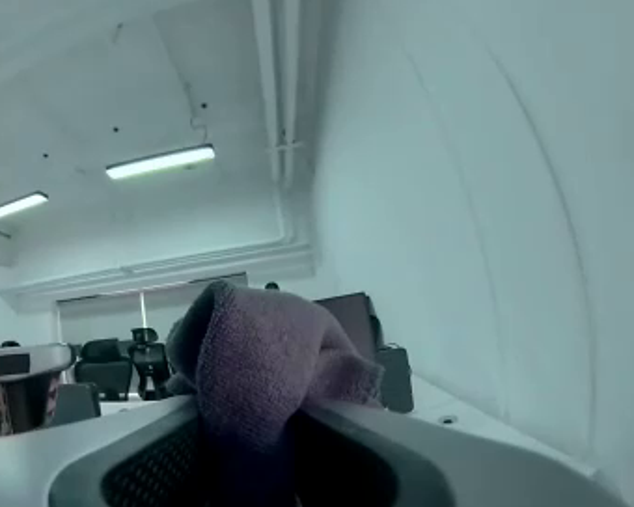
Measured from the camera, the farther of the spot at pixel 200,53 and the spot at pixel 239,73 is the spot at pixel 239,73.
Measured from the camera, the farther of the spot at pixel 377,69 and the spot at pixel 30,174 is the spot at pixel 30,174.
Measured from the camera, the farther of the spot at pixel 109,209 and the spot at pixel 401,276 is the spot at pixel 109,209.
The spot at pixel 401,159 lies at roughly 127cm from the camera.
